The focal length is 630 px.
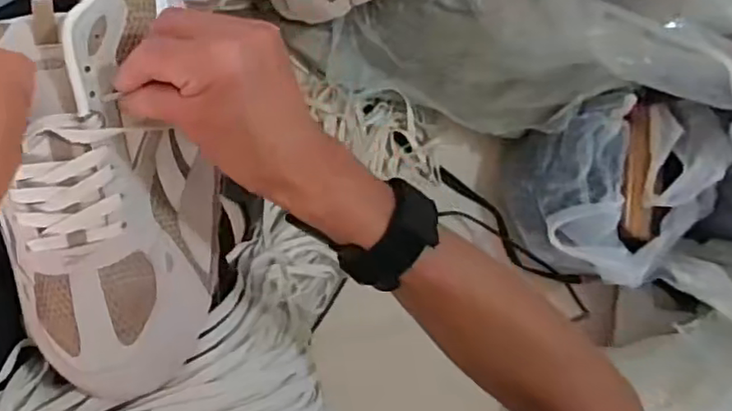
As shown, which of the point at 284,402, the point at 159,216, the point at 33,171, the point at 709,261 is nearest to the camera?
the point at 33,171

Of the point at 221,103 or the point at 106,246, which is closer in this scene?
the point at 221,103

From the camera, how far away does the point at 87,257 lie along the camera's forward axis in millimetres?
316

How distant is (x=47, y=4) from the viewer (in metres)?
0.303

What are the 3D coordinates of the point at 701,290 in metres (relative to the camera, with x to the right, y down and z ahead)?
(0.375, 0.100, 0.833)

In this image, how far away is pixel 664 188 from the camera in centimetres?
80.8

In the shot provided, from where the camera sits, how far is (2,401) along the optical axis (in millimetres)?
323

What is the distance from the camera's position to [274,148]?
0.295m

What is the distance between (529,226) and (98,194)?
0.631m

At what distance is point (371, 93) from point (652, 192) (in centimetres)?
33.8

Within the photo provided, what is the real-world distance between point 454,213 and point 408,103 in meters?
0.152

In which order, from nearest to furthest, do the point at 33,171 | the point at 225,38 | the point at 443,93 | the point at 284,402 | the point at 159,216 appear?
the point at 225,38 → the point at 33,171 → the point at 159,216 → the point at 284,402 → the point at 443,93

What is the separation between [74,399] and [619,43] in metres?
0.590

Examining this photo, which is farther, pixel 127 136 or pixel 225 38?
pixel 127 136

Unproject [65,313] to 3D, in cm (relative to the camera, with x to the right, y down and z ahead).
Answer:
(-16.1, 5.8, 31.4)

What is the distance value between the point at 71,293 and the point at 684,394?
714 mm

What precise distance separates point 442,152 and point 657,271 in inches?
11.30

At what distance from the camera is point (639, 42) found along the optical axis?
674mm

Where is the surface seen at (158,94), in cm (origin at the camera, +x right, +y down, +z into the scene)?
(-10.2, -5.4, 29.6)

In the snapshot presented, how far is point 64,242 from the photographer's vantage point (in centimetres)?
31.2

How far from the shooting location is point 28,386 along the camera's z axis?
1.104 ft

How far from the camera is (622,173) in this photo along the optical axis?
0.801m

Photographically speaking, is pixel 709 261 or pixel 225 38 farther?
pixel 709 261
